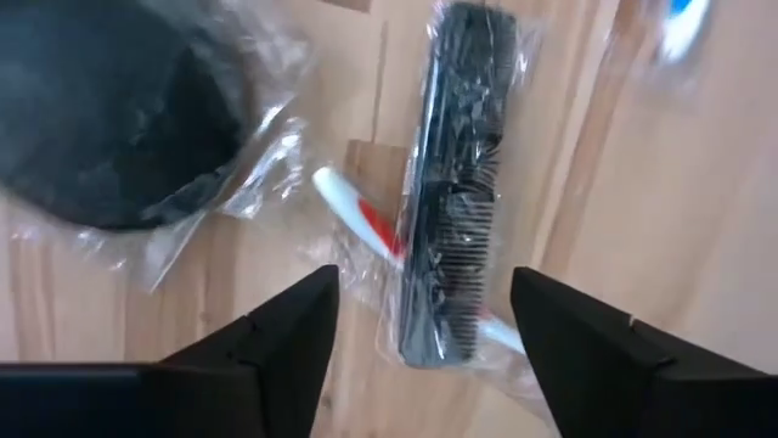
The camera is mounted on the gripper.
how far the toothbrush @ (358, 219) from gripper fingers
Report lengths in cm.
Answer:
3.8 cm
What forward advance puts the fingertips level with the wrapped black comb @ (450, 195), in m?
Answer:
0.033 m
